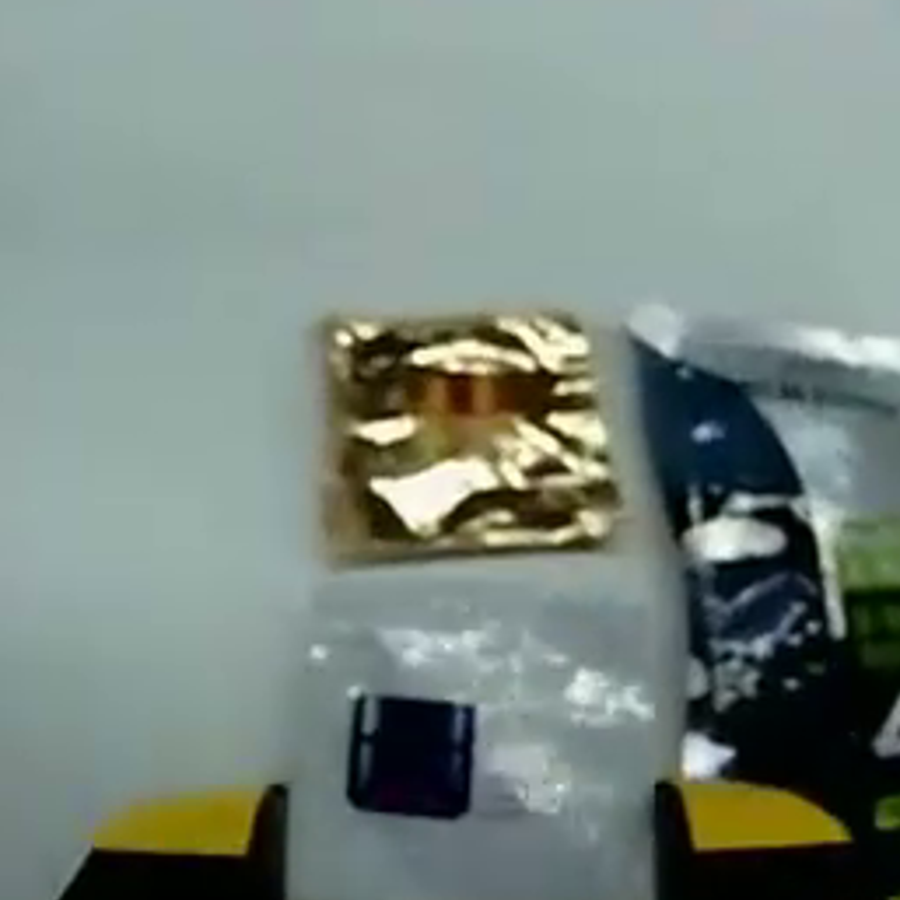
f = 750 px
**What would you say the width of the crinkled gold foil packet seen at (x=464, y=414) is in millimeters? Just the number.**
63

**Guess how far the crinkled gold foil packet seen at (x=464, y=414) is from the lens. (in millimeters) Just the number.**
168

